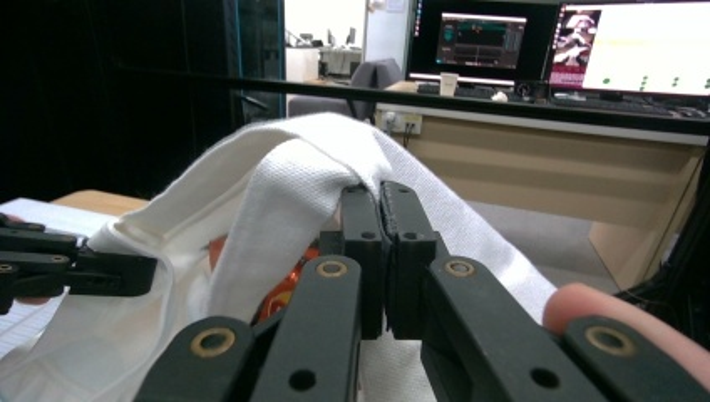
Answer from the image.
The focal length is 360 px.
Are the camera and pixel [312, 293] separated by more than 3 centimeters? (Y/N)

Y

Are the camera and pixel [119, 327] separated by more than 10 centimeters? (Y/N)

Y

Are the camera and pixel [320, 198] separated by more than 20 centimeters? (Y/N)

N

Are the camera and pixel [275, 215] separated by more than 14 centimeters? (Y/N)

N

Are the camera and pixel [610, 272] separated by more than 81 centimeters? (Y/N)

Y

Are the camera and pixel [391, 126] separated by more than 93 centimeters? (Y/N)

Y

